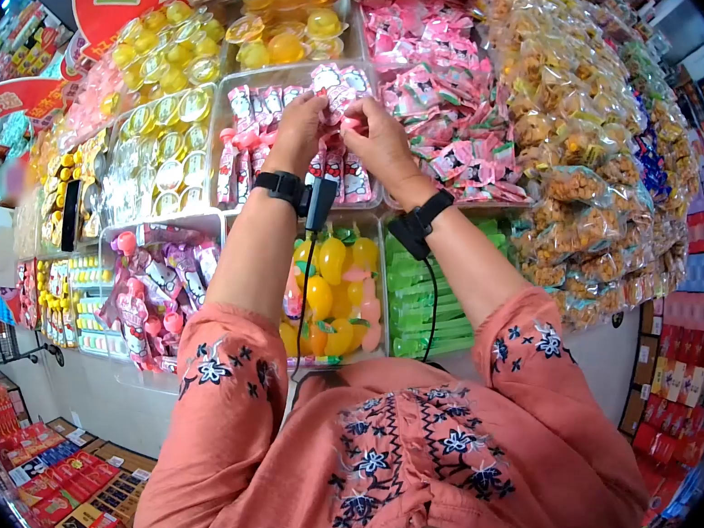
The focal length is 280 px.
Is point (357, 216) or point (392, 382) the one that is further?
point (357, 216)

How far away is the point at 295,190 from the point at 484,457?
1.111ft

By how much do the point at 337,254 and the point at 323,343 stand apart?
0.177m

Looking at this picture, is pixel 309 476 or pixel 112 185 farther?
pixel 112 185

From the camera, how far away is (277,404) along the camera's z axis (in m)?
0.254

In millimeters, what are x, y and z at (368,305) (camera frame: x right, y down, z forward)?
(33, 80, 544)

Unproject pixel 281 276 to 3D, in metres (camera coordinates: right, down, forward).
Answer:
(-0.082, 0.015, 0.319)

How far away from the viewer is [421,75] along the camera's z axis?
0.433 m

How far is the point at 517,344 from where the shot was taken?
0.241m

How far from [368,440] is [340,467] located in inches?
1.68

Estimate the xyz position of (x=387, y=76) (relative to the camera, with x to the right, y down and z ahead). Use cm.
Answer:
(7.7, -39.3, 49.0)

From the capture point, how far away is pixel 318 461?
18.0 cm

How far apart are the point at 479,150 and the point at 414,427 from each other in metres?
0.456

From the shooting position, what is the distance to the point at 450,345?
1.828ft

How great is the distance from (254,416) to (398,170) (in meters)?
0.311

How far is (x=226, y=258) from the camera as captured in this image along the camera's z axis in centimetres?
28.0

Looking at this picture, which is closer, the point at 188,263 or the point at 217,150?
the point at 188,263

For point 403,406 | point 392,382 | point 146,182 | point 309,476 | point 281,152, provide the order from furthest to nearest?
point 146,182 > point 392,382 > point 281,152 > point 403,406 > point 309,476

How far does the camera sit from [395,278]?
54.7 cm

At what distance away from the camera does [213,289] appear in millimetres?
271

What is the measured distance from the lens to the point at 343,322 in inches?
21.25

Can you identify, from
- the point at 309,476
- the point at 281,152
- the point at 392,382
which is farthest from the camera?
the point at 392,382

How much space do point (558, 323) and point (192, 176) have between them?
0.629 metres
